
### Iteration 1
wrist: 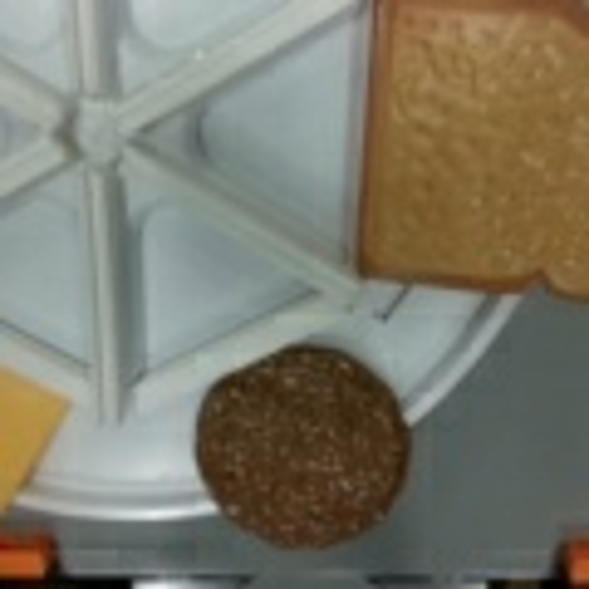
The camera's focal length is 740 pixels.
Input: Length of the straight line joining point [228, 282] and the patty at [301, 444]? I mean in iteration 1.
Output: 6.1cm

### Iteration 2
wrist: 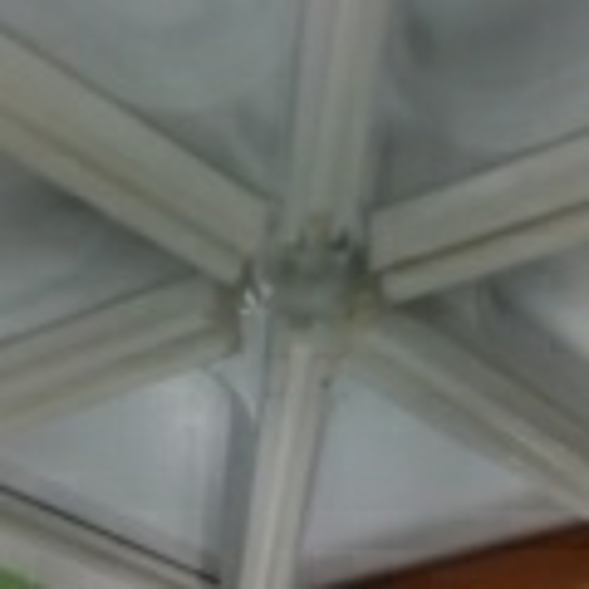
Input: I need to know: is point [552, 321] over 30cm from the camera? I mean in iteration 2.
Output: no
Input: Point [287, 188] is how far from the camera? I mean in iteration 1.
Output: 22.7cm
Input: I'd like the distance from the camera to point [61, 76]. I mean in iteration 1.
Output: 20.7cm
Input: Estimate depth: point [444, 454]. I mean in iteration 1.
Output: 36.7cm
